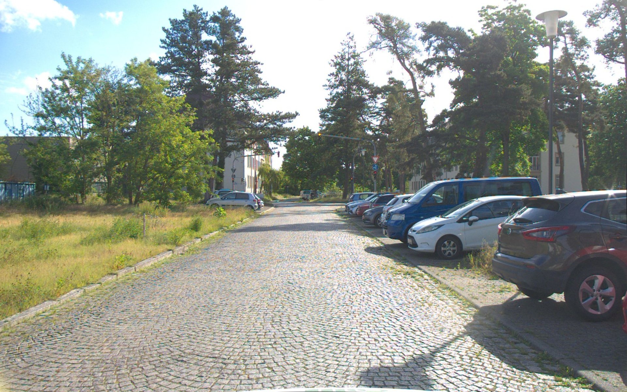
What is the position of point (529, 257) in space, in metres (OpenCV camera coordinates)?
(2.82, 0.82, 7.06)

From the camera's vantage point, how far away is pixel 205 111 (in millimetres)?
53009

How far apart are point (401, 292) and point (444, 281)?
1560 mm

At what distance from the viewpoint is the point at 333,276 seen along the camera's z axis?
382 inches

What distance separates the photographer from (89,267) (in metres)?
9.98

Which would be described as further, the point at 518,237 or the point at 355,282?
the point at 355,282

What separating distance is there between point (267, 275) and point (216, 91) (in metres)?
46.7

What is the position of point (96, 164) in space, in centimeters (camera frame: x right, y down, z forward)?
(-1699, -209, 4034)

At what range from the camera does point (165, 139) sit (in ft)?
115

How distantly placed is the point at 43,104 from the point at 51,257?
29.5 metres

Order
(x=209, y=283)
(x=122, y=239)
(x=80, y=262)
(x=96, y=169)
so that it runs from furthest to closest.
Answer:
(x=96, y=169), (x=122, y=239), (x=80, y=262), (x=209, y=283)

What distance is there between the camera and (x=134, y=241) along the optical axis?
1461cm

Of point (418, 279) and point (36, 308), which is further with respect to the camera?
point (418, 279)

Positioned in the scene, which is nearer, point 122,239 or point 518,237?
point 518,237

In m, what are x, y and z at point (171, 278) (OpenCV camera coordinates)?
(-2.73, 1.52, 9.77)

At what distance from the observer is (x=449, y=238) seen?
1298cm

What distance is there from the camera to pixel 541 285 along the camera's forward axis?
671cm

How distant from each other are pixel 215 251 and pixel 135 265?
135 inches

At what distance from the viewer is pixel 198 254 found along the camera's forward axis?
555 inches

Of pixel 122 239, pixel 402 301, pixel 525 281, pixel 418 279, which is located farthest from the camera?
pixel 122 239

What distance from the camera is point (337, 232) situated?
21.0 m

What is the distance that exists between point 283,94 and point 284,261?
50.1 metres

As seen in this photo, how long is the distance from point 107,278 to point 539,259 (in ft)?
23.9
